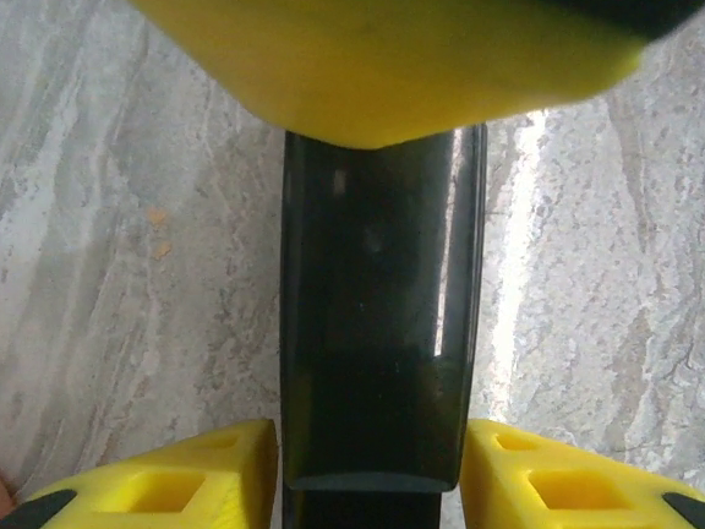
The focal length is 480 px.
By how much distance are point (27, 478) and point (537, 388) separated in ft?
0.40

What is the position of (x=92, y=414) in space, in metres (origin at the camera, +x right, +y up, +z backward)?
(-0.059, -0.034, -0.109)

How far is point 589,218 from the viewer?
0.12 metres

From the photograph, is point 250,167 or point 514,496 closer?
point 514,496

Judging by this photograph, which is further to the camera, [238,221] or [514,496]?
[238,221]

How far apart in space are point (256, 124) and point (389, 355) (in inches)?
2.63

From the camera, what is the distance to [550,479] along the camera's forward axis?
0.226 feet

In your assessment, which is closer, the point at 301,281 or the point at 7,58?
the point at 301,281

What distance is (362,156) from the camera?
0.06 meters

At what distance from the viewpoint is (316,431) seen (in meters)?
0.07

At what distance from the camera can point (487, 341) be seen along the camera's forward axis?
0.377 ft

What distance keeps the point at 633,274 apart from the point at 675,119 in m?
0.04

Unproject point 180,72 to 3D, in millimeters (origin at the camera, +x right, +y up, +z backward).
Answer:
(-38, 42, -107)

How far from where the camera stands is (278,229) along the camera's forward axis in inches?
4.33

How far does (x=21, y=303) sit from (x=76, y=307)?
0.039ft

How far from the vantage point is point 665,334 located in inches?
4.65

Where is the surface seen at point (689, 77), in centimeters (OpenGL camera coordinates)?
(8.3, 4.6, -11.5)

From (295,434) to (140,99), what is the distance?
3.20 inches

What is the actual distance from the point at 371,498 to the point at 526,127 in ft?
0.29

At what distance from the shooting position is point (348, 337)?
0.07m

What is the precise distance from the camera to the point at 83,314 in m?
0.11
